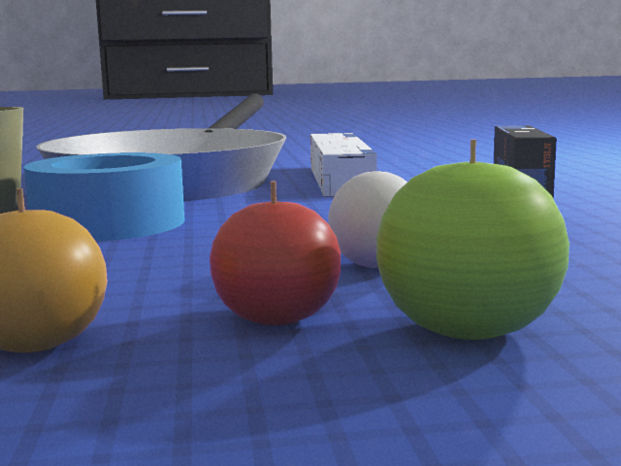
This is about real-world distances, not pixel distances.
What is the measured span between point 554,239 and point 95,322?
8.44 inches

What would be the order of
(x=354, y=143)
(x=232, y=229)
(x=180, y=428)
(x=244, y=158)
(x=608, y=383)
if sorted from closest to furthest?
1. (x=180, y=428)
2. (x=608, y=383)
3. (x=232, y=229)
4. (x=244, y=158)
5. (x=354, y=143)

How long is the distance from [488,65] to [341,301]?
3.41m

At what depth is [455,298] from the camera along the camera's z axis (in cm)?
30.6

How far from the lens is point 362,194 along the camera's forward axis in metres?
0.43

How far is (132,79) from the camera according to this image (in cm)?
241.7

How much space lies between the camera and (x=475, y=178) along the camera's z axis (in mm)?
314

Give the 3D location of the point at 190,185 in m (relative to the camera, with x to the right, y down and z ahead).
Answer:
(-0.104, -0.041, 0.670)

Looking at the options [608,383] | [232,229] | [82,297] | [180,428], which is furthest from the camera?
[232,229]

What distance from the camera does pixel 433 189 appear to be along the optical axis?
0.32 meters

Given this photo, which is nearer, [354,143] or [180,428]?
[180,428]

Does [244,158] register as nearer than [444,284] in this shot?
No

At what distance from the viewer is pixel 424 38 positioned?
3530mm

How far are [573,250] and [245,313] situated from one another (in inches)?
9.47

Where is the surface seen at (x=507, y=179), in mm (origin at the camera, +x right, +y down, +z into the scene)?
(81, -22, 315)

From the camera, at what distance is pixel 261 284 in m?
0.33

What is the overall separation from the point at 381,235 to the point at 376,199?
0.312ft

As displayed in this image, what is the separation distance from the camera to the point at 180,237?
21.34 inches

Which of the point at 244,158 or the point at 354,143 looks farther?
the point at 354,143

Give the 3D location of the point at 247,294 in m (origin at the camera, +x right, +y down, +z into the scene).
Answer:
(-0.027, 0.027, 0.337)

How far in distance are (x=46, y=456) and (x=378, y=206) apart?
232 millimetres

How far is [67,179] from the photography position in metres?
0.53

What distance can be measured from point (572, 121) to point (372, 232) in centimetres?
104.5
